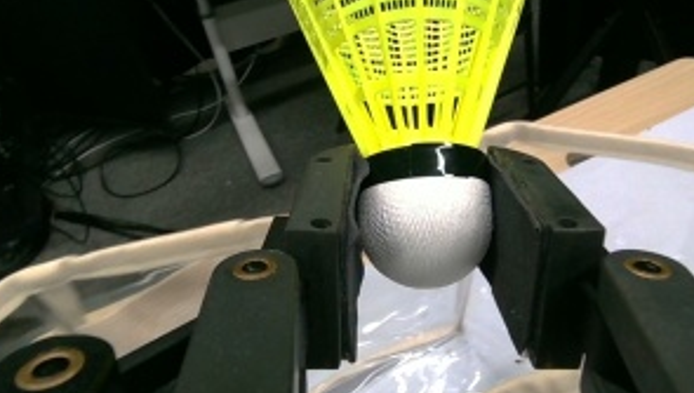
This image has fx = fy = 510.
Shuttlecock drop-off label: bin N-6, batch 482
Is point <264, 205> nearer to the camera than the yellow skirt at <408, 15>, or the other way round?
=> yellow skirt at <408, 15>
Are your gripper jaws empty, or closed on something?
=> They are closed on the white base of a shuttlecock.
I'm wondering how far point <603, 52> is from point <692, 236>. I need it in m. Roughly is fine. Number only.
=> 1.2
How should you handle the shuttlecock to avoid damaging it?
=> Grip it gently by its firm rounded base and avoid squashing the flexible skirt.
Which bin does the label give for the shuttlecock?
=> The label gives bin N-6.
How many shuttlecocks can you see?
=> There is one shuttlecock.
Which one is closer up, point <617, 38> or point <434, 255>?
=> point <434, 255>
